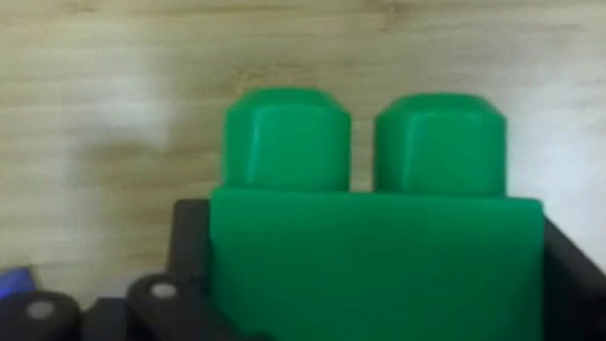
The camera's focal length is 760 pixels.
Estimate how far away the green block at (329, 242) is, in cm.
14.3
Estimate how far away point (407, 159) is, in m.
0.147
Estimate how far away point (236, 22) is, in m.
0.209
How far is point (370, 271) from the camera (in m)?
0.141
